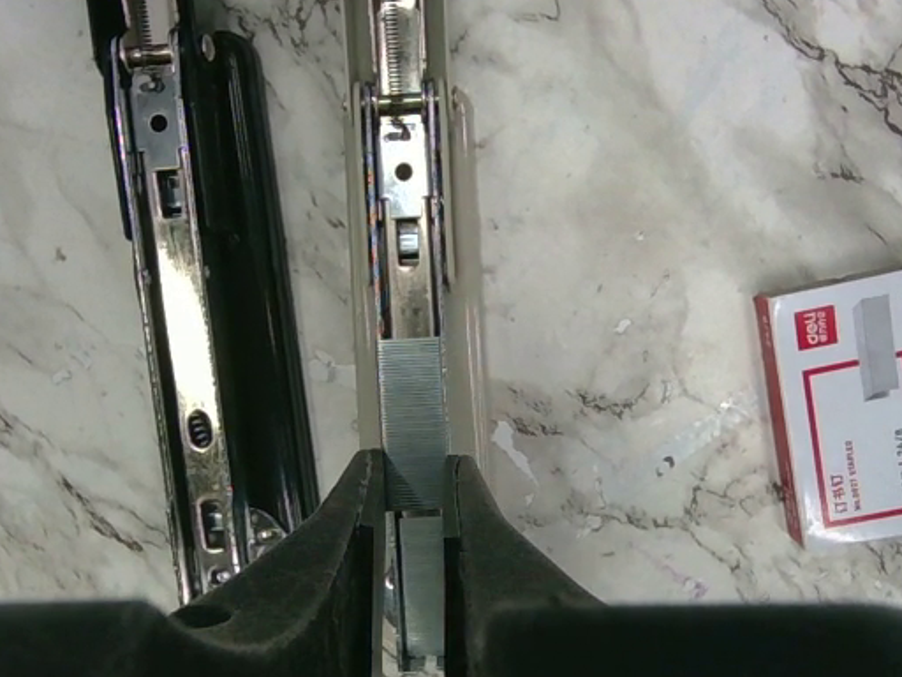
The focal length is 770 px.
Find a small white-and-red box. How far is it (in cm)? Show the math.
Location: (848, 328)
Endpoints: (839, 280), (874, 539)
Size in pixels = sqrt((874 - 839)**2 + (539 - 280)**2) = 261 px
Actual size ~ 6.8 cm
Distance from the camera = focal length * actual size / size in pixels = 770 * 6.8 / 261 = 20.1 cm
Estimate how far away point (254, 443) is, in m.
0.197
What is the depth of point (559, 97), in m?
0.193
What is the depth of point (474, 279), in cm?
20.2
